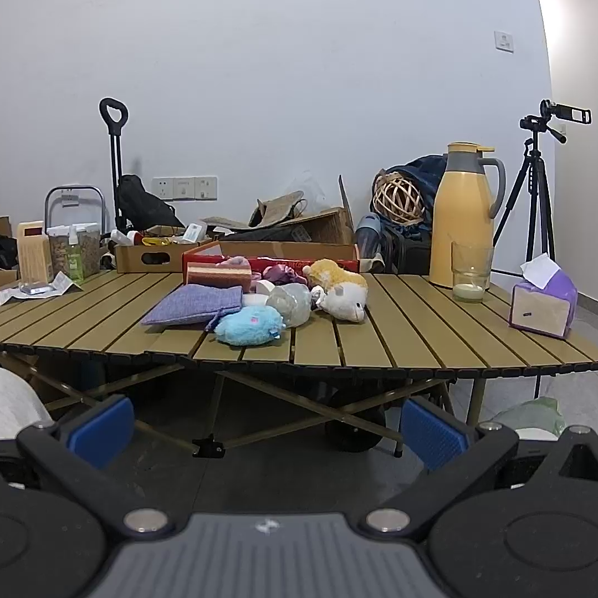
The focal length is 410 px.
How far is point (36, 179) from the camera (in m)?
1.536
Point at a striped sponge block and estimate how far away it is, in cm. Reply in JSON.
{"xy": [219, 277], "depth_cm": 62.2}
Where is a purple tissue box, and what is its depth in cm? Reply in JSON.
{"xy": [542, 303], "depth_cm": 52.4}
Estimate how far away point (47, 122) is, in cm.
146.8
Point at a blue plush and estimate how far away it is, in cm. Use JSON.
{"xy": [250, 325], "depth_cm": 51.1}
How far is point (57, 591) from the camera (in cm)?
3.7
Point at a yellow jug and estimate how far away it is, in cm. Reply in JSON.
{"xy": [462, 216], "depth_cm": 77.0}
